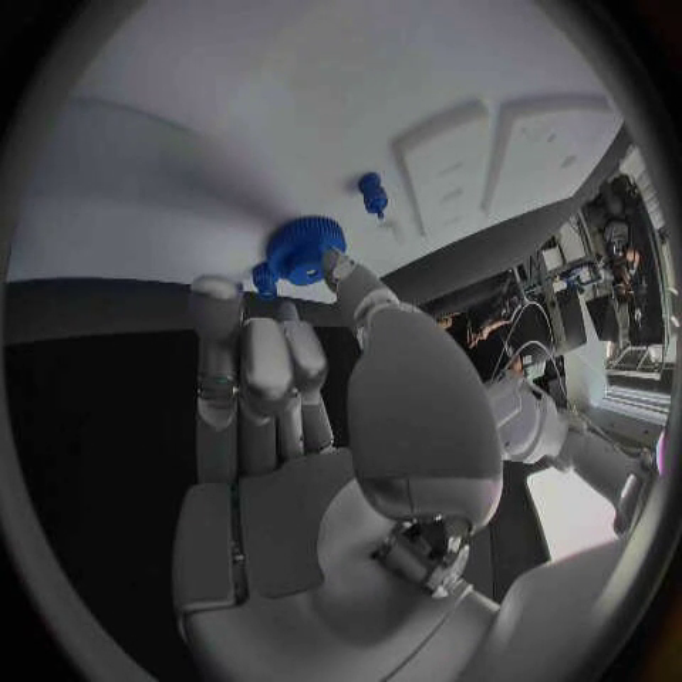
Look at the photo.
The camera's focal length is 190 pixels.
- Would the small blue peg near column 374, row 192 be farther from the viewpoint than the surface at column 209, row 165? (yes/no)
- Yes.
